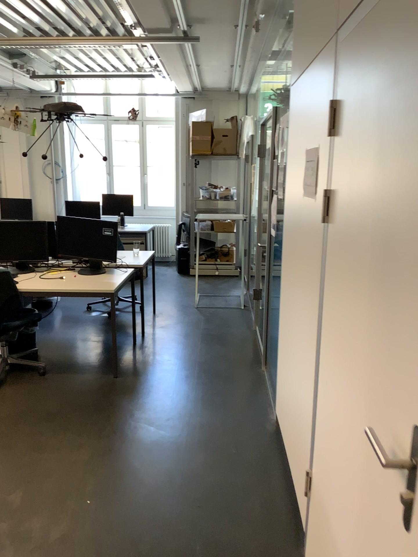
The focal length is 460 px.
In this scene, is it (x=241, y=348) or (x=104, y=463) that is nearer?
(x=104, y=463)

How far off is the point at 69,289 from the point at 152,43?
265 centimetres

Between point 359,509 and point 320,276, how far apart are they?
32.9 inches

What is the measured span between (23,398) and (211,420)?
1356mm

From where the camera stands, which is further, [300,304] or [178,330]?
[178,330]

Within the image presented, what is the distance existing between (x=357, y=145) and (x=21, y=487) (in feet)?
7.44

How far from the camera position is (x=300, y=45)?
235cm

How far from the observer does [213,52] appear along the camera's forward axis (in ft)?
15.8

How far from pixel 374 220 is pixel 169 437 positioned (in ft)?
7.09

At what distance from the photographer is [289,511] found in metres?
2.25

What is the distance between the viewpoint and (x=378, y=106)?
3.71 ft

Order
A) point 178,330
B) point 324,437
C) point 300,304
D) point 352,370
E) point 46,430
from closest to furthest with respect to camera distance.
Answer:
point 352,370 < point 324,437 < point 300,304 < point 46,430 < point 178,330

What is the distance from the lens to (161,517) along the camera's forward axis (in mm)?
2189

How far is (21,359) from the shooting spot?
381 centimetres

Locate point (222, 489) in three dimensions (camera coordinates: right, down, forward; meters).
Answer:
(0.07, 1.13, 2.40)

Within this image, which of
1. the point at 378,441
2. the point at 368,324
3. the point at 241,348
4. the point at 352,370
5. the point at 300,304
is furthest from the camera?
the point at 241,348

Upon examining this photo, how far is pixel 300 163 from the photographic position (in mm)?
2373

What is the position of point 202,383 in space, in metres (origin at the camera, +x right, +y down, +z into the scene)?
(-0.04, 0.86, 3.61)

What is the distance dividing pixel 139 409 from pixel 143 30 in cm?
329

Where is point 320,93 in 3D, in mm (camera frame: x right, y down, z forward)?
(437, -699, 1806)

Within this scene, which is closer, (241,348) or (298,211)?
(298,211)

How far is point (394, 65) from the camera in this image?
1032 millimetres

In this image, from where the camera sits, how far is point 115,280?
3846mm
